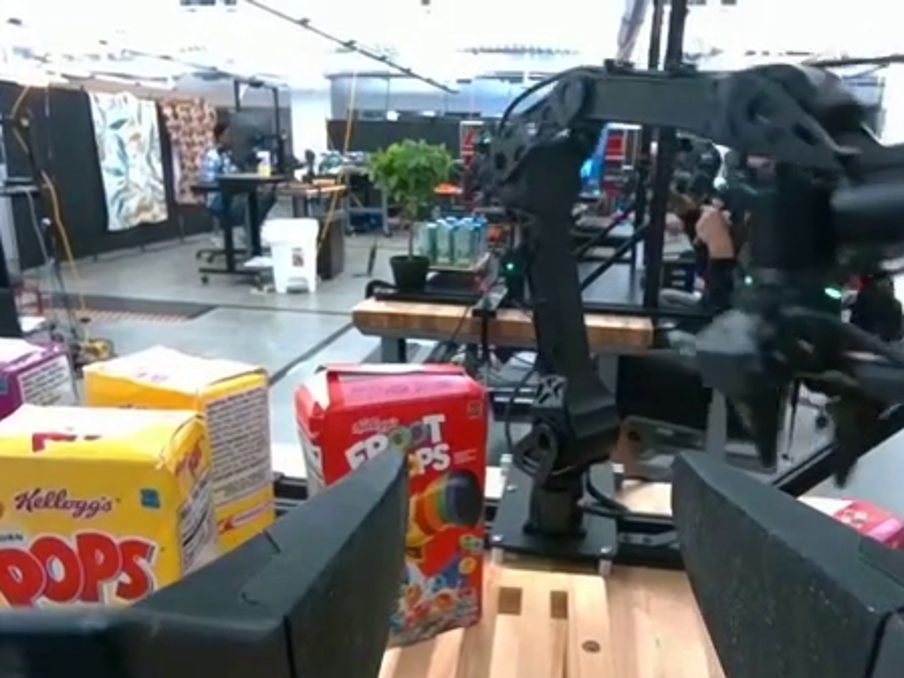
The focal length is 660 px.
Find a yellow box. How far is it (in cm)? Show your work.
Position in the image: (160, 376)
Opposite edges: (142, 351), (274, 493)
Size in the image = √((274 − 142)² + (493 − 351)²) = 194 px
Physical size ≈ 9.0 cm
Depth = focal length × physical size ÷ size in the image = 660 × 9.0 ÷ 194 = 30.6 cm
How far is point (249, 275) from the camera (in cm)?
569.8
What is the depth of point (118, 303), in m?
4.846
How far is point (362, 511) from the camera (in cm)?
8.0
